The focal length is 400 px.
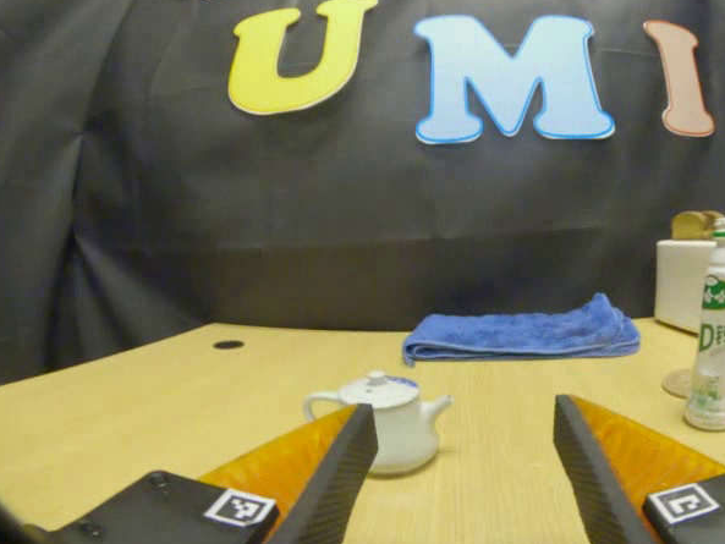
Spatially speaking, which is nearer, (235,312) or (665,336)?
(665,336)

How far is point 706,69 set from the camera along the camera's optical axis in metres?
0.49

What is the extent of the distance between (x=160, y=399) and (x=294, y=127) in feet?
1.94

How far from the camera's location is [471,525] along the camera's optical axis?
0.636 ft

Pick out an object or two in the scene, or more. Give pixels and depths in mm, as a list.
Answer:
- teapot [388, 423]: 253 mm
- coaster [679, 384]: 312 mm

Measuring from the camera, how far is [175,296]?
0.84 m

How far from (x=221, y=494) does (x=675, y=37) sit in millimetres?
1053

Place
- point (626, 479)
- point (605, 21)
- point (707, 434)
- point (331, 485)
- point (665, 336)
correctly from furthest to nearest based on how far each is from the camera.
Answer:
point (605, 21) → point (665, 336) → point (707, 434) → point (331, 485) → point (626, 479)

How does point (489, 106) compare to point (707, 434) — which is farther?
point (489, 106)

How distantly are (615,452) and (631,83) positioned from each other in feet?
2.65

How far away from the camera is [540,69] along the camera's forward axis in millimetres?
595

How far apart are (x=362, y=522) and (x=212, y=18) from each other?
1145 mm

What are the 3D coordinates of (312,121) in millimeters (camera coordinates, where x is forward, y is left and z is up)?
(713, 111, 327)

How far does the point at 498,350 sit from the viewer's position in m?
0.53

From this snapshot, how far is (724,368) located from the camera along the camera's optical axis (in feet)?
0.66

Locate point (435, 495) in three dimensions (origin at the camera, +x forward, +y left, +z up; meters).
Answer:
(0.235, -0.040, -0.184)

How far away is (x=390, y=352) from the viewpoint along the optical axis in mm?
616

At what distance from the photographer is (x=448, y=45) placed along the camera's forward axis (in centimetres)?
63.7
